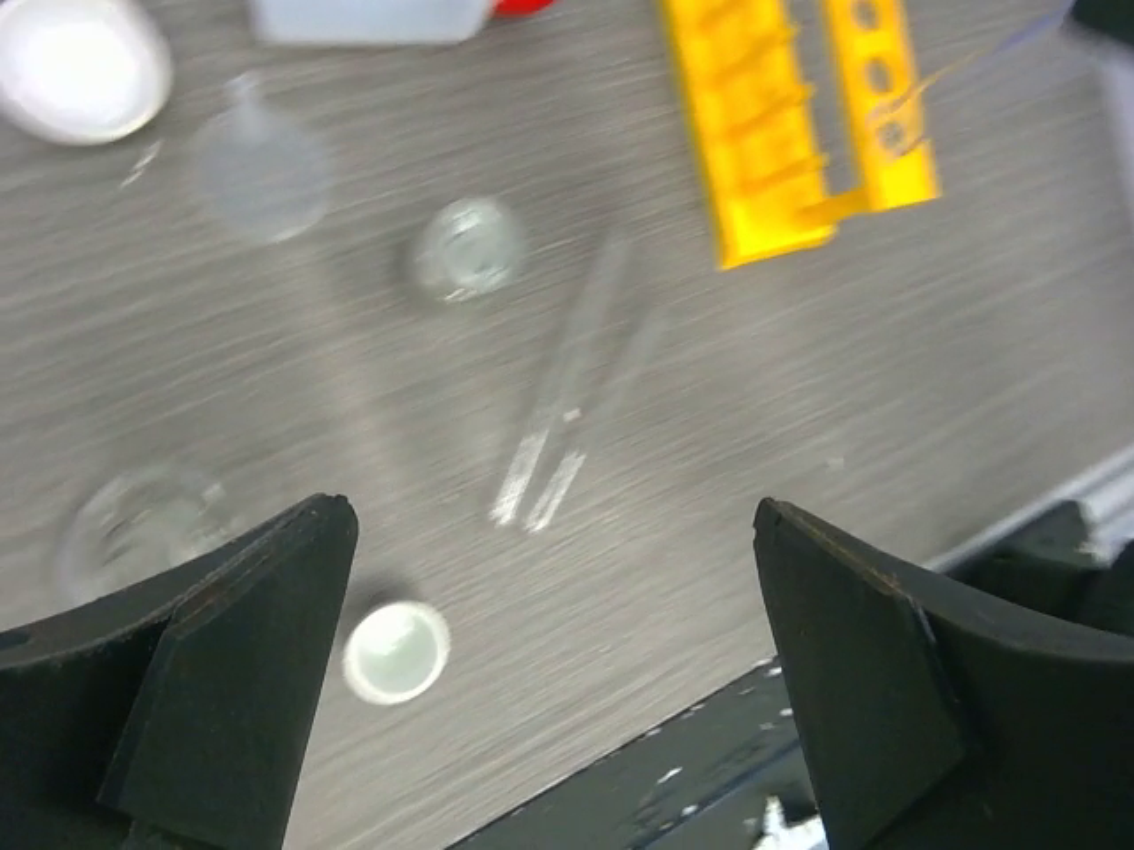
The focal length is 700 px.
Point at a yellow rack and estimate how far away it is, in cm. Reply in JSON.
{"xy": [762, 158], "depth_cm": 41.2}
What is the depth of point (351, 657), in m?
0.32
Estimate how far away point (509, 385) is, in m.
0.38
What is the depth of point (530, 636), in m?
0.38
